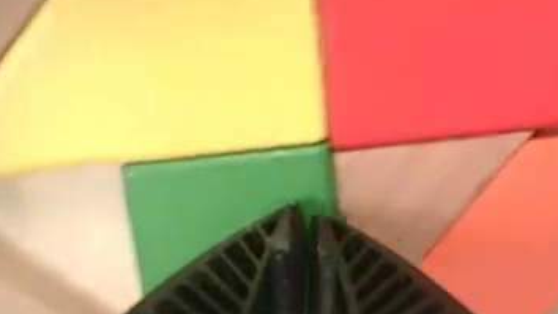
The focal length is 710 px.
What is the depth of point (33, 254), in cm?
12.6
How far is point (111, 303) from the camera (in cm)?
12.9
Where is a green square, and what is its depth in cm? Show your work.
Location: (213, 210)
Endpoints: (131, 229), (334, 191)
Apparent span = sqrt((334 - 131)^2 + (229 - 191)^2) = 207 px
Actual span ≈ 3.5 cm
Distance from the camera = focal length * actual span / apparent span = 710 * 3.5 / 207 = 12.0 cm
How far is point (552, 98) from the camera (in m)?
0.118
